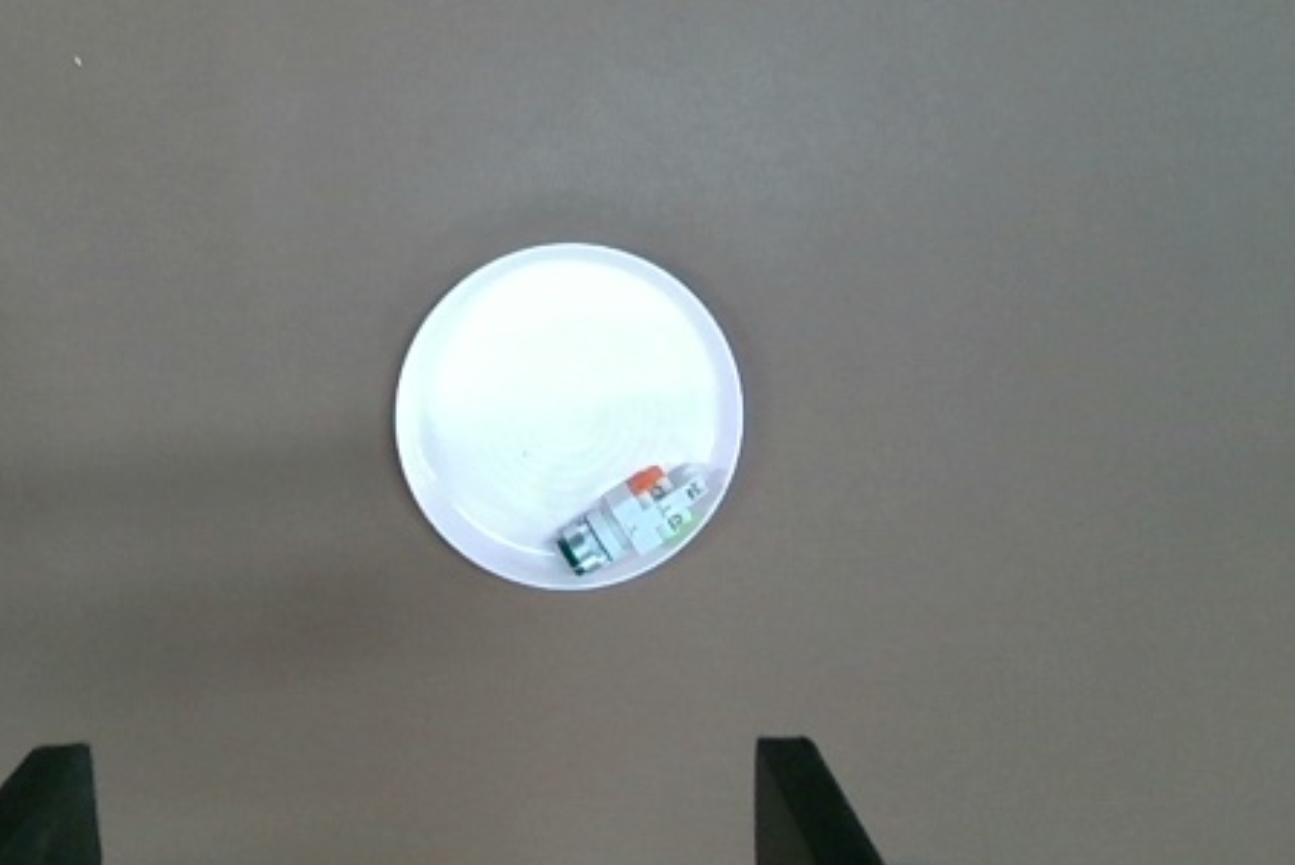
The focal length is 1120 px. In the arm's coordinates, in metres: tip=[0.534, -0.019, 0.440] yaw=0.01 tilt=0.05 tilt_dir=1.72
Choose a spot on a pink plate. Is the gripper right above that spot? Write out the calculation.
Pink plate: pixel (524, 383)
Where the gripper would land: (479, 411)
Gap right in the picture ≈ 0.025 m
Gap up in the picture ≈ 0.015 m
Picture right, in the arm's axes = (cos(yaw), sin(yaw)) = (cos(0.01), sin(0.01)) = (1.000, 0.010)
Picture up, in the arm's axes = (-sin(yaw), cos(yaw)) = (-0.010, 1.000)
Move = gap right × picture right + gap up × picture up = 0.025 × (1.000, 0.010) + 0.015 × (-0.010, 1.000) = (0.025, 0.015) m
New position = tip + move = (0.534, -0.019) + (0.025, 0.015) = (0.559, -0.004) m
Distance to move = √(0.025² + 0.015²) = 0.029 m
Lined up (within 0.02 m)? 0.029 ≥ 0.02, so no
